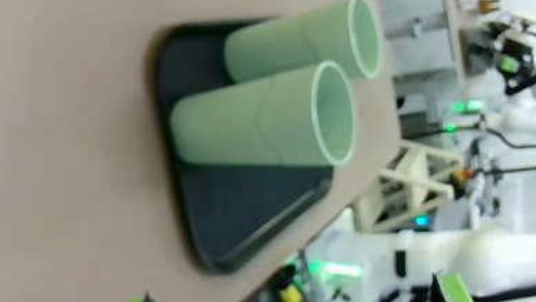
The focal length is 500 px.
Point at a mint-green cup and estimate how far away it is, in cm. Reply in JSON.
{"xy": [285, 119], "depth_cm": 39.4}
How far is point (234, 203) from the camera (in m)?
0.553
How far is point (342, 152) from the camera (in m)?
0.430
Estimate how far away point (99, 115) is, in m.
0.407
